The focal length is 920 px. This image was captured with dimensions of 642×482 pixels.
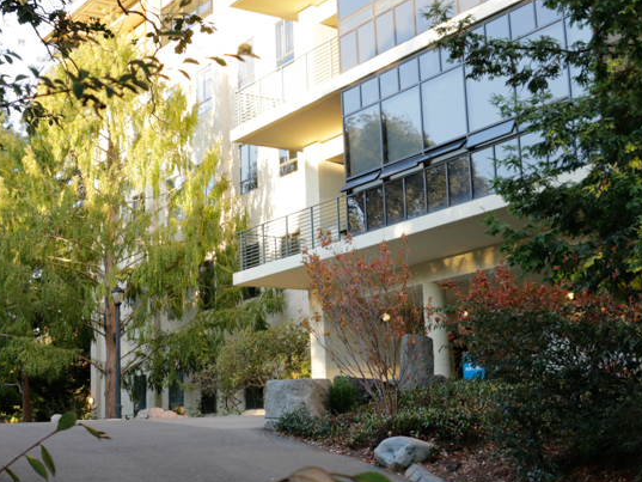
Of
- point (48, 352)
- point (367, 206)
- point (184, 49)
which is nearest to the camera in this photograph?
point (184, 49)

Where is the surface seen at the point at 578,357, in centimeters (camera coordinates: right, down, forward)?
(266, 120, 972)

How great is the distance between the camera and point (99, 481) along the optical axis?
10259 mm

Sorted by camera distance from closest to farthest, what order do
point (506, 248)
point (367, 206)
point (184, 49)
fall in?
point (184, 49)
point (506, 248)
point (367, 206)

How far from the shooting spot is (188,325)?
2800 centimetres

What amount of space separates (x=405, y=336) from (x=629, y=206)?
943 cm

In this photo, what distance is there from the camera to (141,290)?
27.8 m

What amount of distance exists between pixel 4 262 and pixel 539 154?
21.3 m

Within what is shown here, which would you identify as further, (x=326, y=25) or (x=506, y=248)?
(x=326, y=25)

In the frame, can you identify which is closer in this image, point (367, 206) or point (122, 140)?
point (367, 206)

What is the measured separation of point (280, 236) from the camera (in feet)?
89.6

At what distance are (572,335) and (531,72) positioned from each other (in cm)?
289

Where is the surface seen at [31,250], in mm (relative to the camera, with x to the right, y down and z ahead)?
(-8629, 287, 27115)

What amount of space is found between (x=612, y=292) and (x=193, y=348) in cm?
1932

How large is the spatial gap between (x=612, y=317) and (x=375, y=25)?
14006 mm

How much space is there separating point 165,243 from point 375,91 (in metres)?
8.99

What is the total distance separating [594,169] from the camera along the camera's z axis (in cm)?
905

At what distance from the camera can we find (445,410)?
42.5ft

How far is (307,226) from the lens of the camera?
2632 centimetres

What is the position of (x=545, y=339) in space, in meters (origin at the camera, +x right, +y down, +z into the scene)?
(2.33, 1.02, 9.74)

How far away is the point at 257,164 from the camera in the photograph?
30193 millimetres

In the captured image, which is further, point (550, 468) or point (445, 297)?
point (445, 297)

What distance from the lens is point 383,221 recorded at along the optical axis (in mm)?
21978
